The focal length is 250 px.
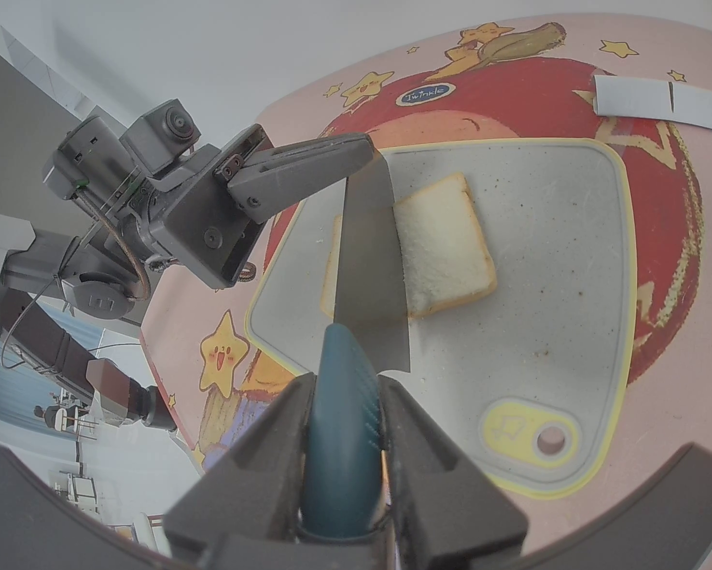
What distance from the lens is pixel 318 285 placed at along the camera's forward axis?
18.7 cm

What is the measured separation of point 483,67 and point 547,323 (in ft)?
0.830

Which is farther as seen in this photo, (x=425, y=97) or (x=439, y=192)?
(x=425, y=97)

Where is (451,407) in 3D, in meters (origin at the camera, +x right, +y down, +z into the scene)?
(0.046, 0.061, 0.115)

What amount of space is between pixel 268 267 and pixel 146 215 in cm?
11.7

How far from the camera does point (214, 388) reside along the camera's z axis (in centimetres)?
21.5

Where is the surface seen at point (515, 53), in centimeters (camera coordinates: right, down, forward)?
(17.0, -23.1, 16.4)

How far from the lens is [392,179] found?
0.186 meters

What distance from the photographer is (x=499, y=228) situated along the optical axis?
13.0cm

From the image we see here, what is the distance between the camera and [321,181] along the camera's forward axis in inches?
4.32

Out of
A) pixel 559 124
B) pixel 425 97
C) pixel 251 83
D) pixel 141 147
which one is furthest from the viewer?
pixel 251 83

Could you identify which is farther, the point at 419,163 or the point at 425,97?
the point at 425,97

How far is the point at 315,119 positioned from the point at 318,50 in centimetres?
17.4

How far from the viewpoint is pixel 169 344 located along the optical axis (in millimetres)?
297

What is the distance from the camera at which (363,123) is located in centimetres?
24.3

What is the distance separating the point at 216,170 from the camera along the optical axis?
108mm

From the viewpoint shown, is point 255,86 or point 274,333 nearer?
point 274,333

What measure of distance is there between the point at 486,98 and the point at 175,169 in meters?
0.244

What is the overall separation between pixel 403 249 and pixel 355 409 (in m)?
0.099

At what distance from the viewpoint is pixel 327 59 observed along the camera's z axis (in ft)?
1.114

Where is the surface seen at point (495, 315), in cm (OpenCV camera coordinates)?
(7.0, 1.7, 11.8)

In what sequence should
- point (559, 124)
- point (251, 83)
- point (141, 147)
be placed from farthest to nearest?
1. point (251, 83)
2. point (559, 124)
3. point (141, 147)

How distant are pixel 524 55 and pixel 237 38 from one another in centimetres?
50.8
